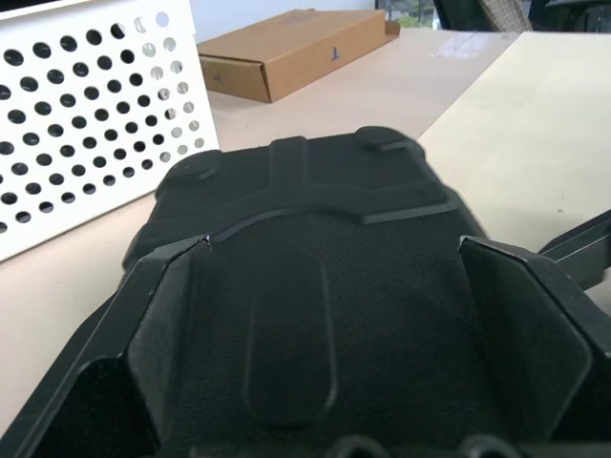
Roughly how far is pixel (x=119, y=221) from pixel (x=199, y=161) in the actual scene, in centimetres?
They're about 11 cm apart.

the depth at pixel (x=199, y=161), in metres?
Its depth is about 0.18 m.

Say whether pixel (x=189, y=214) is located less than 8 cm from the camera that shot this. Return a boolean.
False

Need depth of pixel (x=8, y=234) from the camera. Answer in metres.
That's 0.23 m.

